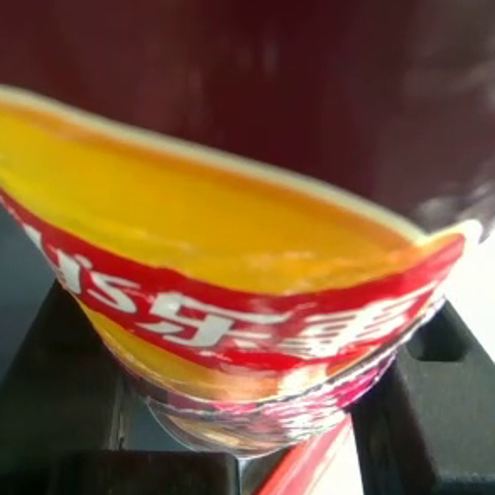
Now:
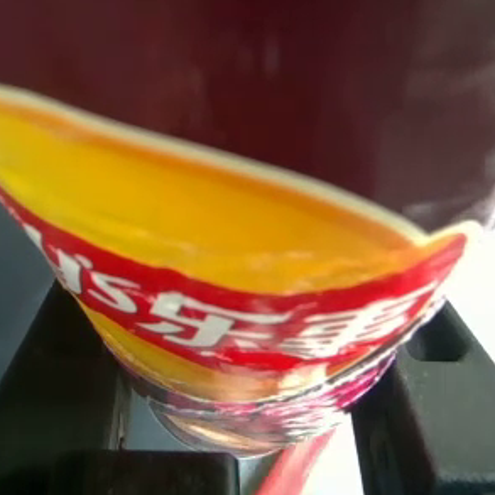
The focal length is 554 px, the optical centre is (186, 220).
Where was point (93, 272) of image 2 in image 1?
on the gripper
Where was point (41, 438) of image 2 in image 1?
on the gripper
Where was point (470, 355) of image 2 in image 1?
on the gripper
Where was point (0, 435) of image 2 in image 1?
on the gripper
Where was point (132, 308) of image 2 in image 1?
on the gripper
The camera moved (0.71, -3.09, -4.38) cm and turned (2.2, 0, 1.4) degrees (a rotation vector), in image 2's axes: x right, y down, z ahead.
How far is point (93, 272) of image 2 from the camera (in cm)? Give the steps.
Match in image 1: it moves with the camera, so can't triangulate
Depth by eye ≈ 5.6 cm
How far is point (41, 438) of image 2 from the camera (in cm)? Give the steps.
Match in image 1: it moves with the camera, so can't triangulate
Depth by eye ≈ 7.2 cm
